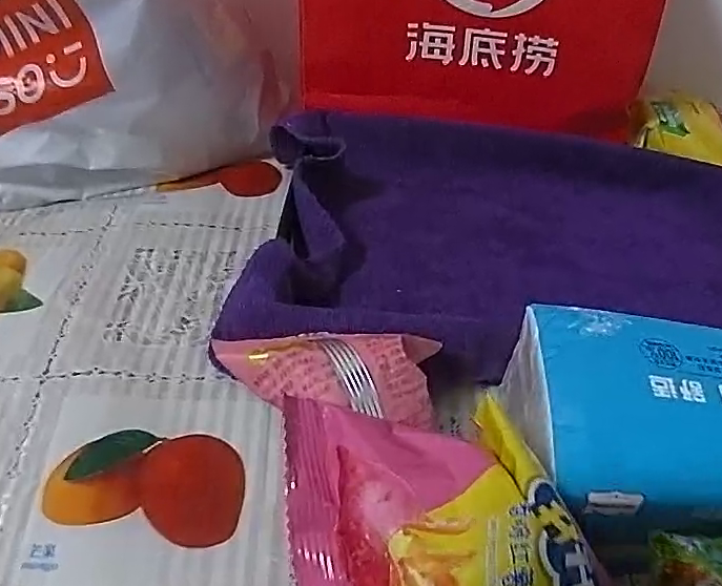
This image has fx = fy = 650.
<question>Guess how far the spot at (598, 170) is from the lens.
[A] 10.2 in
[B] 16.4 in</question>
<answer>B</answer>
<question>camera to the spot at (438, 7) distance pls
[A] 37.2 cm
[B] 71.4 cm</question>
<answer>A</answer>
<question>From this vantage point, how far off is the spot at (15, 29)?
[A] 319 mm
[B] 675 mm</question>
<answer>A</answer>
